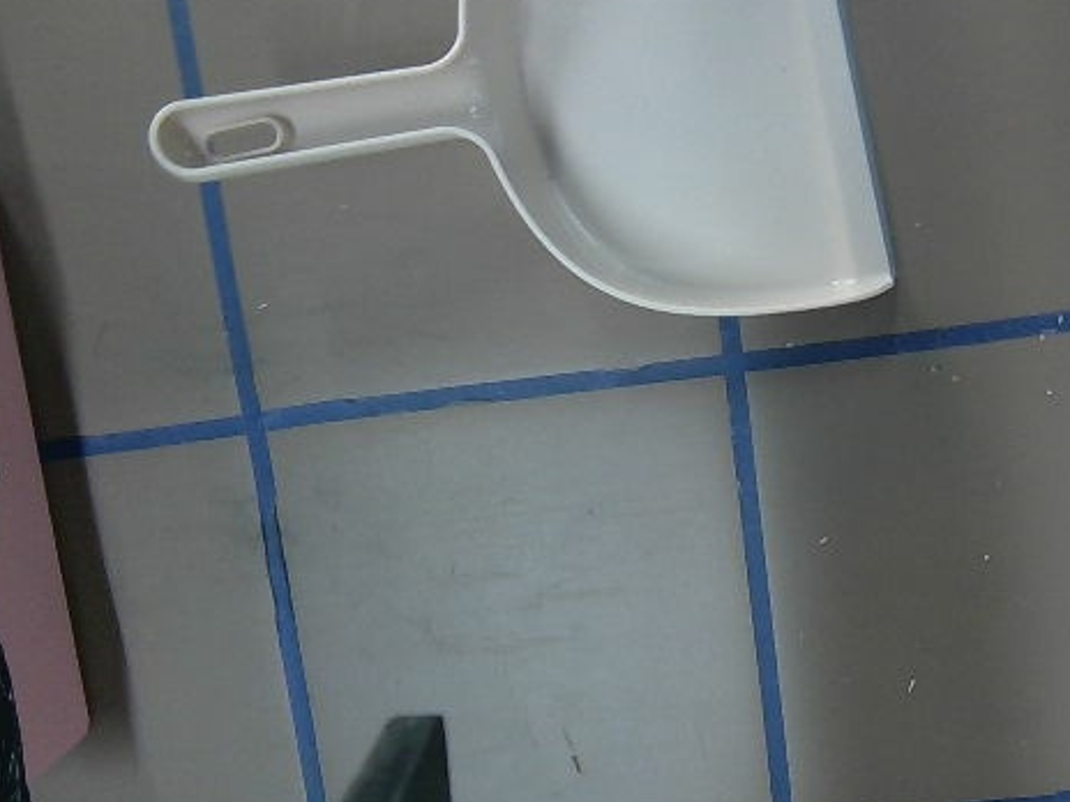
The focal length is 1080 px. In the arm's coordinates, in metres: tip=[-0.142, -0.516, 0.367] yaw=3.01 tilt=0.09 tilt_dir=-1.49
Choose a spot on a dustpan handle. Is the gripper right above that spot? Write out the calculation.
Dustpan handle: pixel (330, 118)
Spot straight below the gripper: (750, 450)
Gap right in the image: about -0.169 m
Gap up in the image: about 0.145 m
Image right, in the arm's axes = (cos(yaw), sin(yaw)) = (cos(3.01), sin(3.01)) = (-0.991, 0.131)
Image up, in the arm's axes = (-sin(yaw), cos(yaw)) = (-0.131, -0.991)
Move = gap right * image right + gap up * image up = -0.169 * (-0.991, 0.131) + 0.145 * (-0.131, -0.991) = (0.148, -0.166) m
Target = tip + move = (-0.142, -0.516) + (0.148, -0.166) = (0.006, -0.682) m
Length of the move = sqrt(0.148^2 + (-0.166)^2) = 0.222 m
Lined up (within 0.02 m)? 0.222 >= 0.02, so no
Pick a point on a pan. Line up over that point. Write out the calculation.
Pan: pixel (646, 65)
Spot straight below the gripper: (750, 450)
Gap right in the image: about -0.047 m
Gap up in the image: about 0.180 m
Image right, in the arm's axes = (cos(yaw), sin(yaw)) = (cos(3.01), sin(3.01)) = (-0.991, 0.131)
Image up, in the arm's axes = (-sin(yaw), cos(yaw)) = (-0.131, -0.991)
Move = gap right * image right + gap up * image up = -0.047 * (-0.991, 0.131) + 0.180 * (-0.131, -0.991) = (0.023, -0.185) m
Target = tip + move = (-0.142, -0.516) + (0.023, -0.185) = (-0.119, -0.701) m
Length of the move = sqrt(0.023^2 + (-0.185)^2) = 0.186 m
Lined up before moving (within 0.02 m)? 0.186 >= 0.02, so no
